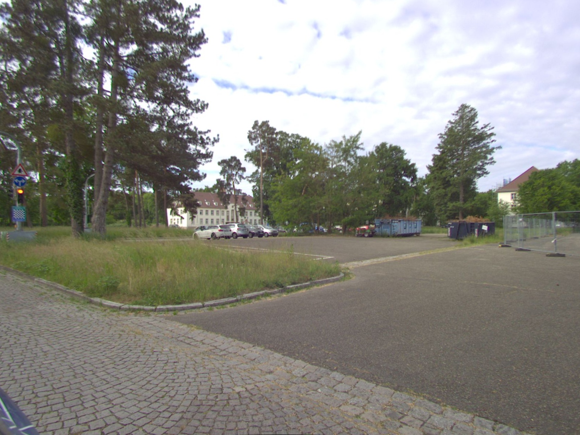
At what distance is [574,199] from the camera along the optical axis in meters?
76.4

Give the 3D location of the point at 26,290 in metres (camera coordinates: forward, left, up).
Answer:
(8.58, 6.33, -1.70)

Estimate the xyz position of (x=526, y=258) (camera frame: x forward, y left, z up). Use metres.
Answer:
(15.77, -10.21, -1.70)

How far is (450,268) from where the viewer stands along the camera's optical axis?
12.4 m

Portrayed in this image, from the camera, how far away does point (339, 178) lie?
35.4m

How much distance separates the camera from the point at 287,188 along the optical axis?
39.5 metres

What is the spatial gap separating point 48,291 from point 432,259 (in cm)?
1350

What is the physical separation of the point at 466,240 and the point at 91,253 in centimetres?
2681

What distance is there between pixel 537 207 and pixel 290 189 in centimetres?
5065

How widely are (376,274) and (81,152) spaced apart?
26.0 meters

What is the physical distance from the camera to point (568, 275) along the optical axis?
1050cm

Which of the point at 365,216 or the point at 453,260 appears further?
the point at 365,216

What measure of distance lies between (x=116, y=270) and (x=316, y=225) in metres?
32.4

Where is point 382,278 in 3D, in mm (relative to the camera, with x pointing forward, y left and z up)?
(10150, -2586, -1652)

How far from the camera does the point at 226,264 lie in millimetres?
9463

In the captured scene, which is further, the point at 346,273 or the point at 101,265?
the point at 346,273

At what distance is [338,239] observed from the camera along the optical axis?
30.4m

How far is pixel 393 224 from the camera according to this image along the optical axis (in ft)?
115

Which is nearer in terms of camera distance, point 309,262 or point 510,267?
point 309,262

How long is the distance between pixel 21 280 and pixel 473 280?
41.6 feet

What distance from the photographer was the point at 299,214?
36.9 metres

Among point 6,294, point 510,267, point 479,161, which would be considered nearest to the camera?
point 6,294

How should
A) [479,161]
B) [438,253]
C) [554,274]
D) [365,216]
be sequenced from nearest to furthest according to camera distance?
[554,274]
[438,253]
[365,216]
[479,161]
